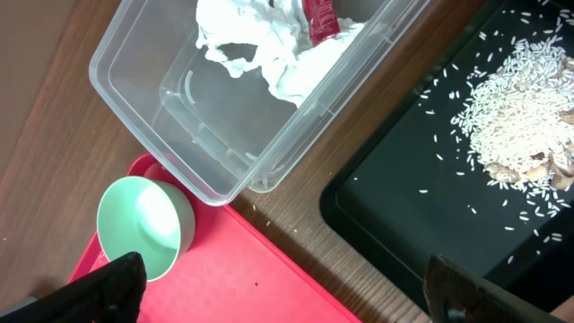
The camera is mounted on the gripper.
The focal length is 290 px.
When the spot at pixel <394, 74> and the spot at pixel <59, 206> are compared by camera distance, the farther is the spot at pixel <59, 206>.
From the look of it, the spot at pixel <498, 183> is twenty-five centimetres from the camera.
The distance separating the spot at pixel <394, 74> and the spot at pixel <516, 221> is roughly seventeen centimetres.
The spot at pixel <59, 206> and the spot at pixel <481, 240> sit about fifty-four centimetres from each other.
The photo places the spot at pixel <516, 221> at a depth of twenty-five centimetres.
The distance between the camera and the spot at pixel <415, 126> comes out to twenty-seven centimetres.
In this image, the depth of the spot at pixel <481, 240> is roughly twenty-six centimetres.
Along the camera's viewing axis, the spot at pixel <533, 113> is twenty-four centimetres out.
